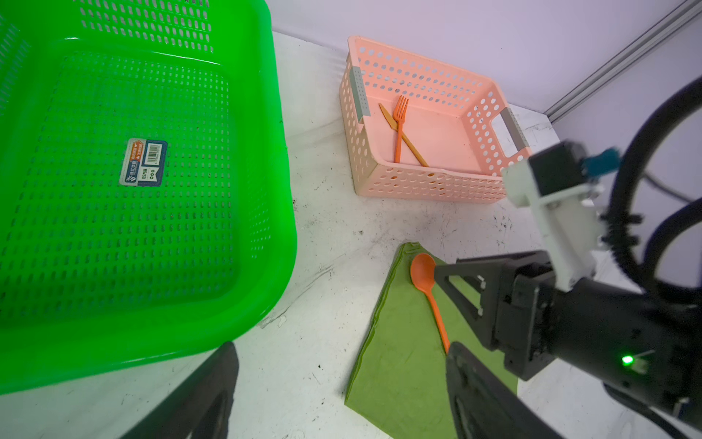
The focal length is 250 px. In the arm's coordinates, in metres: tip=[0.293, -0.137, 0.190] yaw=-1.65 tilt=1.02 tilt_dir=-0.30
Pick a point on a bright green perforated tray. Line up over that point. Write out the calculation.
Bright green perforated tray: at (140, 275)
Going straight down, the gripper lands at: (281, 363)
Gap right in the picture ≈ -0.134 m
Gap up in the picture ≈ 0.066 m
Picture right, in the arm's axes = (cos(yaw), sin(yaw)) = (cos(-1.65), sin(-1.65)) = (-0.079, -0.997)
Picture up, in the arm's axes = (-sin(yaw), cos(yaw)) = (0.997, -0.079)
Move = gap right · picture right + gap up · picture up = -0.134 · (-0.079, -0.997) + 0.066 · (0.997, -0.079) = (0.076, 0.128) m
New position = tip + move = (0.293, -0.137) + (0.076, 0.128) = (0.369, -0.009) m
Length of the move = √(0.076² + 0.128²) = 0.149 m
Already lined up (within 0.02 m)? 0.149 ≥ 0.02, so no
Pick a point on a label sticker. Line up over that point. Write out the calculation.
Label sticker: at (144, 154)
Going straight down, the gripper lands at: (281, 363)
Gap right in the picture ≈ -0.167 m
Gap up in the picture ≈ 0.183 m
Picture right, in the arm's axes = (cos(yaw), sin(yaw)) = (cos(-1.65), sin(-1.65)) = (-0.079, -0.997)
Picture up, in the arm's axes = (-sin(yaw), cos(yaw)) = (0.997, -0.079)
Move = gap right · picture right + gap up · picture up = -0.167 · (-0.079, -0.997) + 0.183 · (0.997, -0.079) = (0.196, 0.152) m
New position = tip + move = (0.293, -0.137) + (0.196, 0.152) = (0.489, 0.015) m
Length of the move = √(0.196² + 0.152²) = 0.248 m
Already lined up (within 0.02 m)? 0.248 ≥ 0.02, so no
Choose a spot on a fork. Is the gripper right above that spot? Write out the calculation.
Fork: at (400, 107)
Going straight down, the gripper lands at: (281, 363)
Gap right in the picture ≈ 0.161 m
Gap up in the picture ≈ 0.372 m
Picture right, in the arm's axes = (cos(yaw), sin(yaw)) = (cos(-1.65), sin(-1.65)) = (-0.079, -0.997)
Picture up, in the arm's axes = (-sin(yaw), cos(yaw)) = (0.997, -0.079)
Move = gap right · picture right + gap up · picture up = 0.161 · (-0.079, -0.997) + 0.372 · (0.997, -0.079) = (0.358, -0.190) m
New position = tip + move = (0.293, -0.137) + (0.358, -0.190) = (0.651, -0.327) m
Length of the move = √(0.358² + (-0.190)²) = 0.405 m
Lined up (within 0.02 m)? 0.405 ≥ 0.02, so no
